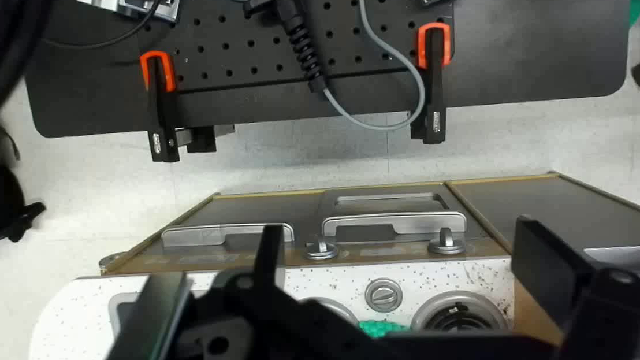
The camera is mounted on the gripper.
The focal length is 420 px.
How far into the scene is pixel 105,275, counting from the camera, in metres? 0.659 m
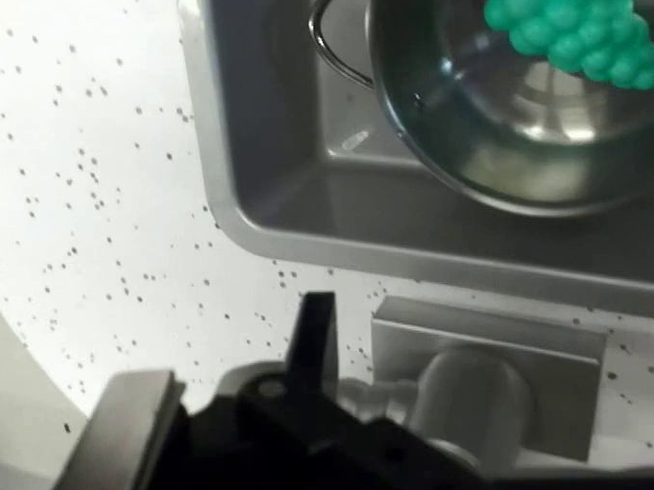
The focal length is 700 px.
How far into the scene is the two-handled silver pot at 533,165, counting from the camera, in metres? 0.253 m
